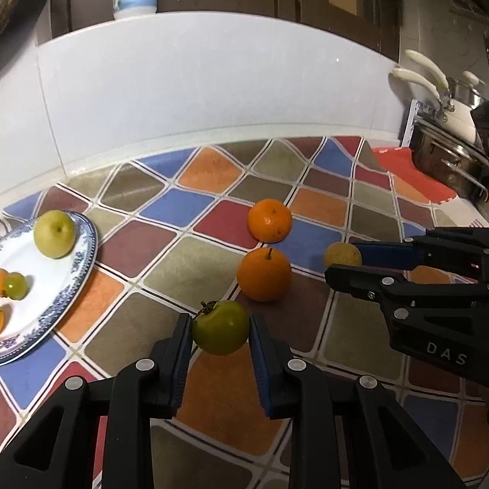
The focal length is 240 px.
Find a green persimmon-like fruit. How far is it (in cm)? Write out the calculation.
Pixel: (220, 327)
Opposite edges: (191, 328), (248, 328)
Size in the image = 248 - 191 = 57 px
True size ≈ 2.8 cm
Depth = focal length * true size / size in the image = 240 * 2.8 / 57 = 11.8 cm
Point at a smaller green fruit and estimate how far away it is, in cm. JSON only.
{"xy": [14, 286], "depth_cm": 17.0}
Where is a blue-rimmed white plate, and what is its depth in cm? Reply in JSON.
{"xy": [82, 263], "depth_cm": 19.9}
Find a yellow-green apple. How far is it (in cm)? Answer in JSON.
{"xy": [54, 233], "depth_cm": 19.6}
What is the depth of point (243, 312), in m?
0.118
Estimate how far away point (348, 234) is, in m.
0.235
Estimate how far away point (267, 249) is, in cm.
17.1
